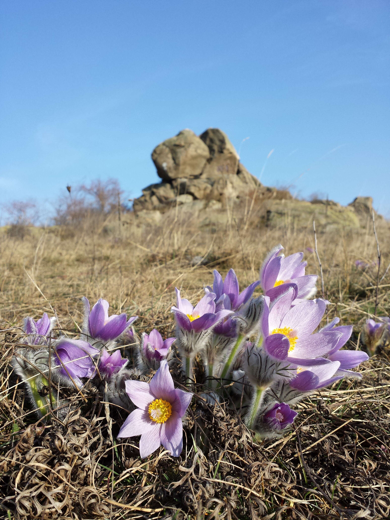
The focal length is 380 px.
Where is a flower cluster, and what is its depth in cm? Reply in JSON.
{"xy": [212, 332], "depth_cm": 27.8}
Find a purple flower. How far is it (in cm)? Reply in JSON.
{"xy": [157, 413], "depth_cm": 23.8}
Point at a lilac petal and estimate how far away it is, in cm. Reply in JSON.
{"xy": [315, 344], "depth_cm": 24.0}
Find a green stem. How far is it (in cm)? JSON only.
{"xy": [232, 356], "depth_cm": 28.1}
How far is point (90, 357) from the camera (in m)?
0.273
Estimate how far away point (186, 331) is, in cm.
26.4
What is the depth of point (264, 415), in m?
0.248
